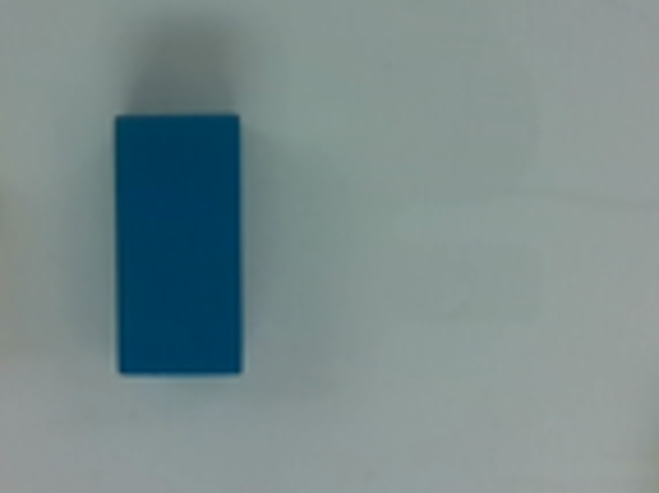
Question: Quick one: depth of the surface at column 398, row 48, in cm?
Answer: approximately 34.7 centimetres

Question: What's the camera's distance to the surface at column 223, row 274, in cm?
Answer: approximately 32.1 centimetres

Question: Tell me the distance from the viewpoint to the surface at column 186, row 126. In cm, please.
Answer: approximately 31.8 centimetres

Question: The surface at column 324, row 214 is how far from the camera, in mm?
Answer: approximately 348 millimetres

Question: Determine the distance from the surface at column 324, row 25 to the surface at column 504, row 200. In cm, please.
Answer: approximately 6.2 centimetres

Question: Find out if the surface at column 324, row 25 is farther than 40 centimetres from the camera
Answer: no

